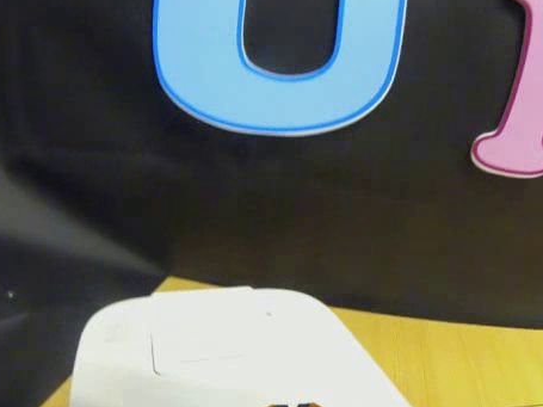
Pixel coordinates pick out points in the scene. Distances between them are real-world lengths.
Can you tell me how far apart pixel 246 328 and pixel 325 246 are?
9.81 inches

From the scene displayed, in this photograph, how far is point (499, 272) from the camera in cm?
51.6

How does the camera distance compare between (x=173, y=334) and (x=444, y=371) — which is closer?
(x=173, y=334)

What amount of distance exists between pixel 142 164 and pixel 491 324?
660mm

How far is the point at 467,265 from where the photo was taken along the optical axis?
522mm

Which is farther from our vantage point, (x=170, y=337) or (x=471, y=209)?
(x=471, y=209)

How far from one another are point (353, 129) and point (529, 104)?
0.738 feet

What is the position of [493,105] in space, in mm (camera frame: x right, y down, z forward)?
(262, -140, 391)

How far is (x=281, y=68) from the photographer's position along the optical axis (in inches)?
16.60

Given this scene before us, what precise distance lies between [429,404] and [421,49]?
1.690 feet

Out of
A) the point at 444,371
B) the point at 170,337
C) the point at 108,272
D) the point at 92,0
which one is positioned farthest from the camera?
the point at 108,272

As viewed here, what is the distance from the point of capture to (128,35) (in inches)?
16.66

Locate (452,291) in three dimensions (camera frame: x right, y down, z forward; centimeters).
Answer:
(29.5, 15.9, 55.5)

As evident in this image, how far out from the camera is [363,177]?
0.479m

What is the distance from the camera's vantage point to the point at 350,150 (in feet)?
1.519

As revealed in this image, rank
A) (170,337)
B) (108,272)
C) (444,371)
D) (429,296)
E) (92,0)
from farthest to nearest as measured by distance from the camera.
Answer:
(108,272) → (429,296) → (444,371) → (92,0) → (170,337)

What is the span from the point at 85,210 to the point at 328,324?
46.3 centimetres

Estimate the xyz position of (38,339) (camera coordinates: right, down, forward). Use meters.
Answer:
(-0.471, 0.292, 0.616)

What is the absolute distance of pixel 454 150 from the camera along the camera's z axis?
43.2cm

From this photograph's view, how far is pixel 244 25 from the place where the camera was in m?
0.401

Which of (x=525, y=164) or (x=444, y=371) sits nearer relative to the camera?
(x=525, y=164)

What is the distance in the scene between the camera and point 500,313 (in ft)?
1.836

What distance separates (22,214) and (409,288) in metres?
0.677
